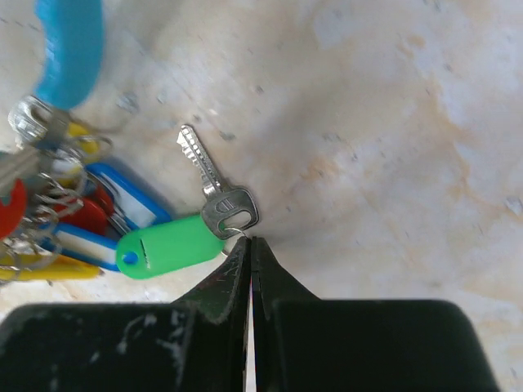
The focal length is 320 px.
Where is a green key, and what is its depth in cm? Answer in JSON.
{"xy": [155, 251], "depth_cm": 14.3}
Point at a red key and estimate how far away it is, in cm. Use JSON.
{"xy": [11, 214], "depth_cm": 11.0}
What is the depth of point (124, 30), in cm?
12.2
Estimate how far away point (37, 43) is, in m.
0.125
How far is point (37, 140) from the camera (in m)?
0.120
